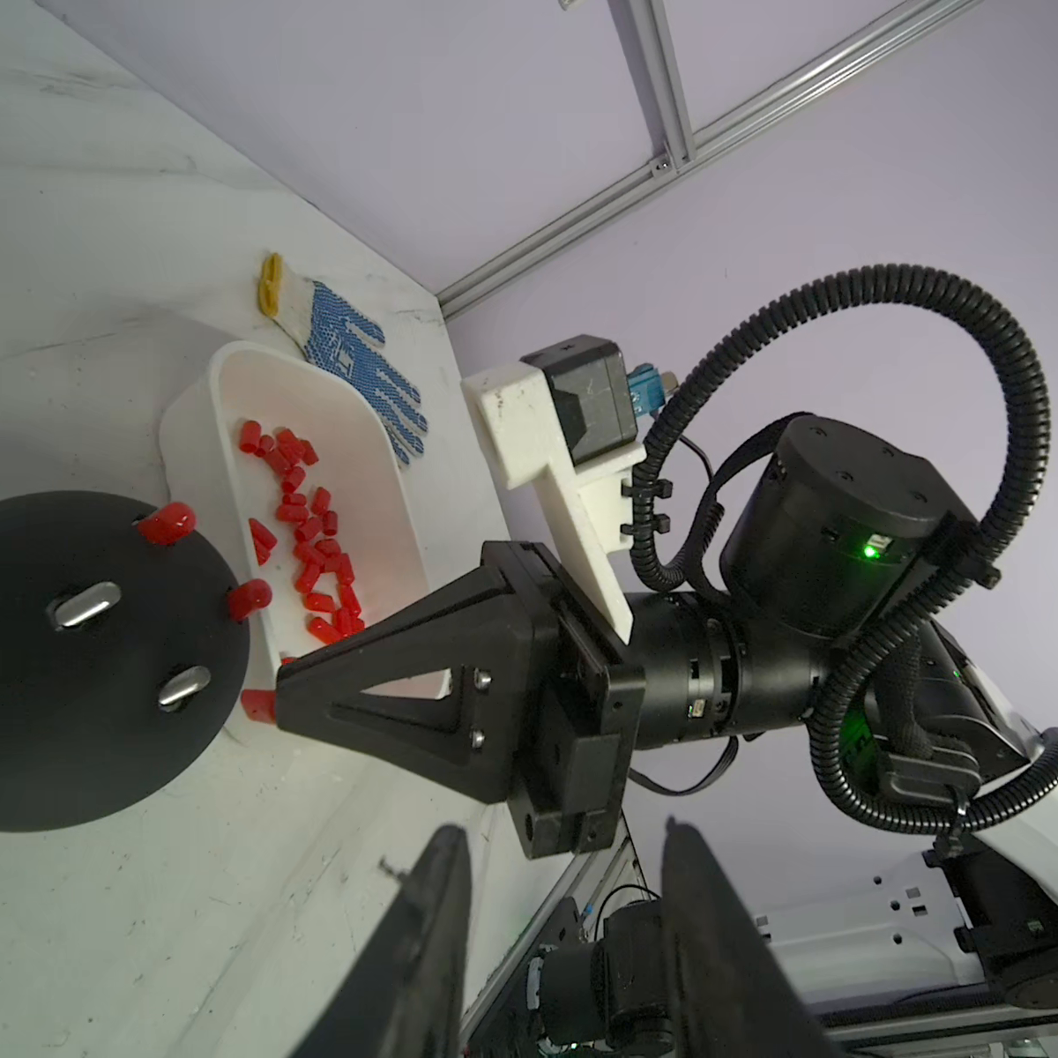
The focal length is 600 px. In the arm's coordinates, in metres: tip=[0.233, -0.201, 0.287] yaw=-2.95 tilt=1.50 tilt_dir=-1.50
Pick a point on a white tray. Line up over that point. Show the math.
White tray: pixel (257, 383)
Where the gripper would land: (577, 858)
Offset right in the picture ~ -0.046 m
Offset up in the picture ~ 0.347 m
Picture right, in the arm's axes = (cos(yaw), sin(yaw)) = (cos(-2.95), sin(-2.95)) = (-0.982, -0.190)
Picture up, in the arm's axes = (-sin(yaw), cos(yaw)) = (0.190, -0.982)
Move = offset right * picture right + offset up * picture up = -0.046 * (-0.982, -0.190) + 0.347 * (0.190, -0.982) = (0.111, -0.332) m
Target = tip + move = (0.233, -0.201) + (0.111, -0.332) = (0.344, -0.533) m
Length of the move = sqrt(0.111**2 + (-0.332)**2) = 0.350 m
Lined up before moving (within 0.02 m)? 0.350 >= 0.02, so no
